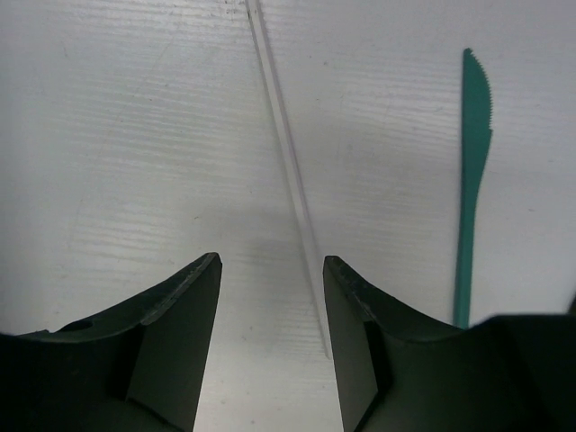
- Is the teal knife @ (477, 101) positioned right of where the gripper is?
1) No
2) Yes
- 2
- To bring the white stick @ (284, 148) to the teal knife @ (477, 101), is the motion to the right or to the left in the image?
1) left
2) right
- 2
